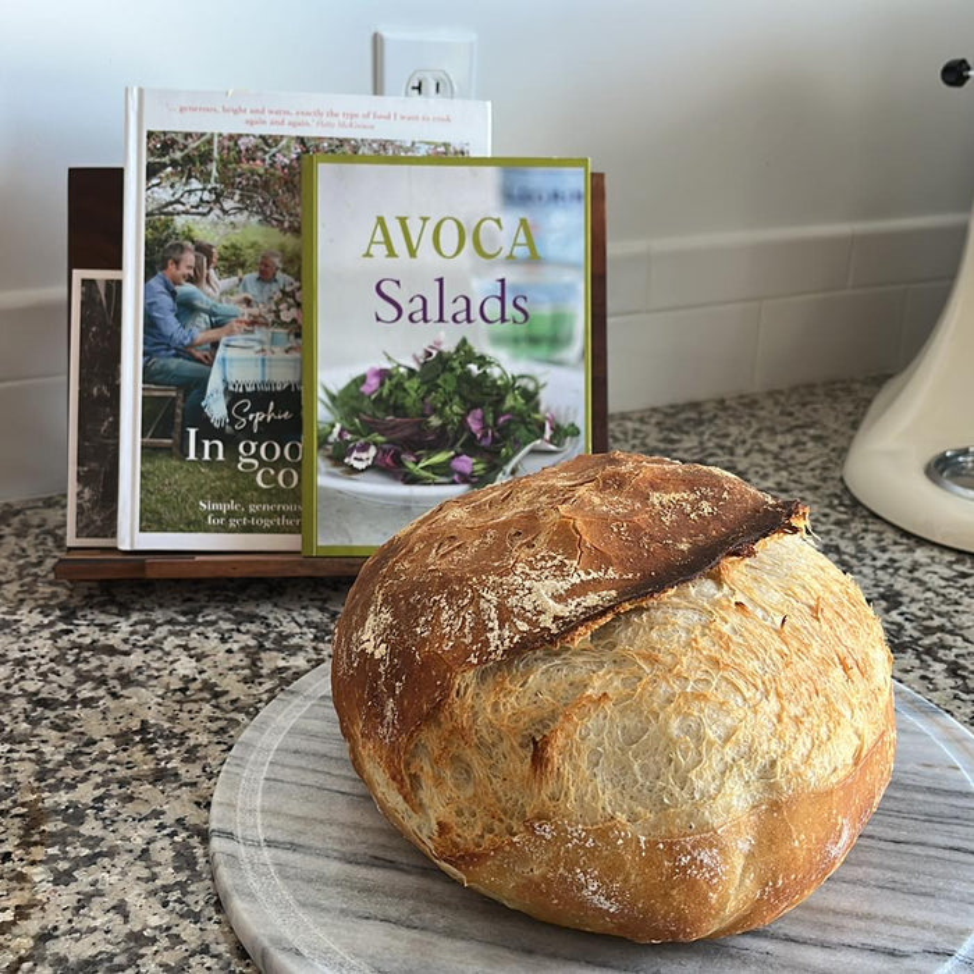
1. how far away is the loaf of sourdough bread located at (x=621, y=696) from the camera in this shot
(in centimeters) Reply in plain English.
The loaf of sourdough bread located at (x=621, y=696) appears at a camera distance of 85.8 cm.
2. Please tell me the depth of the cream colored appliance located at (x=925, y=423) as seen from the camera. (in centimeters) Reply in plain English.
The cream colored appliance located at (x=925, y=423) appears at a camera distance of 130.5 cm.
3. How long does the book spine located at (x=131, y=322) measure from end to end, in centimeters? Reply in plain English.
The span of the book spine located at (x=131, y=322) along its longest direction is 25.6 cm.
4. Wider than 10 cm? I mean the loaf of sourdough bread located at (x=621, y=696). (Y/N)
Y
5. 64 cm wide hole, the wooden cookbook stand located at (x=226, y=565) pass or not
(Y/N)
Y
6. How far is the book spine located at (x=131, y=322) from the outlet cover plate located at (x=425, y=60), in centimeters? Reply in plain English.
In the real scene, the book spine located at (x=131, y=322) and the outlet cover plate located at (x=425, y=60) are separated by 27.4 cm, point to point.
